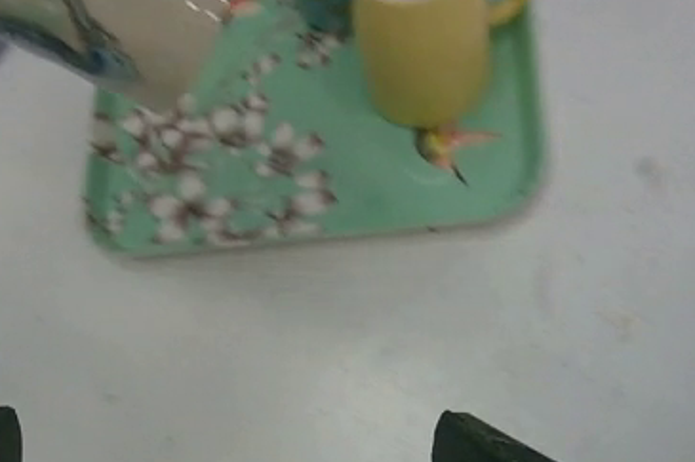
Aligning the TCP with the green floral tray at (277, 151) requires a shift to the right.
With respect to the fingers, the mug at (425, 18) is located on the right.
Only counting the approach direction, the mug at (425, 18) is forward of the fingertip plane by 30.4 cm.
